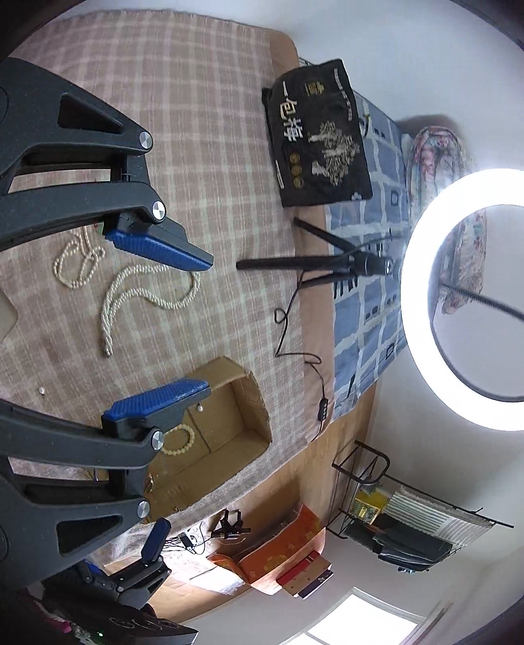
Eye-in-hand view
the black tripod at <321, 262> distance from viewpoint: 29.4 centimetres
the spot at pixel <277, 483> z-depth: 116.3 centimetres
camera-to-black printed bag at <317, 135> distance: 26.7 centimetres
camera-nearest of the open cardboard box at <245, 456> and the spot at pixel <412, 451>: The open cardboard box at <245, 456>
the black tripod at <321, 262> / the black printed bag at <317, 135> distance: 18.7 centimetres
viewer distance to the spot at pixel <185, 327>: 30.3 centimetres
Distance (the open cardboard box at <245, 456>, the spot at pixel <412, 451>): 193.8 centimetres
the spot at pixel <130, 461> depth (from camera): 5.8 centimetres
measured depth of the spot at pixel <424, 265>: 20.7 centimetres
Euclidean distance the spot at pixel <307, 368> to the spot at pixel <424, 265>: 33.6 centimetres
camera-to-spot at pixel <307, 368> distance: 49.9 centimetres
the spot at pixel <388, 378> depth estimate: 166.3 centimetres
